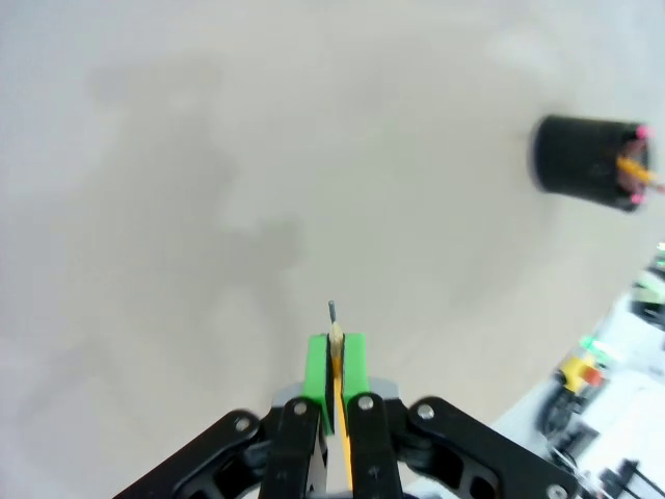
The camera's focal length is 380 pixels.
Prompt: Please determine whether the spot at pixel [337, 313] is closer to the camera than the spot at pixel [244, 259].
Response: no

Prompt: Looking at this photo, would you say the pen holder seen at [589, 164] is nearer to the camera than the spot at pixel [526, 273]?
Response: yes

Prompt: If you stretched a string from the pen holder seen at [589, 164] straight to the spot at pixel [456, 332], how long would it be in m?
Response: 0.20 metres

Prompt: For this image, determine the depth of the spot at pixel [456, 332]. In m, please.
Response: 0.34 metres

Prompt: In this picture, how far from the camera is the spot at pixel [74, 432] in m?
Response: 0.22 metres

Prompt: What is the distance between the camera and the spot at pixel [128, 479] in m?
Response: 0.25 metres

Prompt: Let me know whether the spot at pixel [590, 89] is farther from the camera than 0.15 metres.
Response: yes

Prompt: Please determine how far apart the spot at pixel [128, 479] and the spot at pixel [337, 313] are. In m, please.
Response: 0.24 metres

